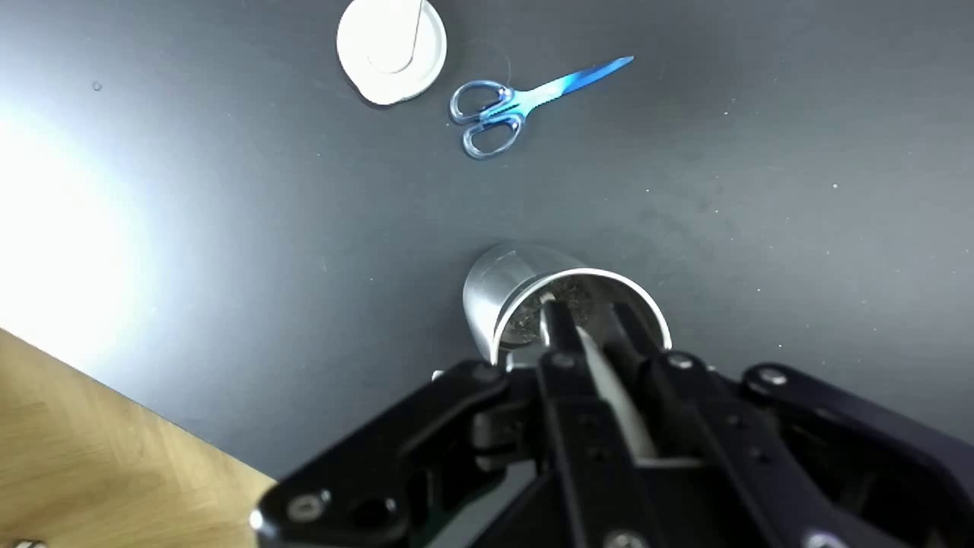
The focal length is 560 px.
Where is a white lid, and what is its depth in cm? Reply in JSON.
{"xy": [390, 39], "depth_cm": 44.5}
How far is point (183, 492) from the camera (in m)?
1.232
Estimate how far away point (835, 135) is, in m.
0.497
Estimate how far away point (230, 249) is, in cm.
46.7
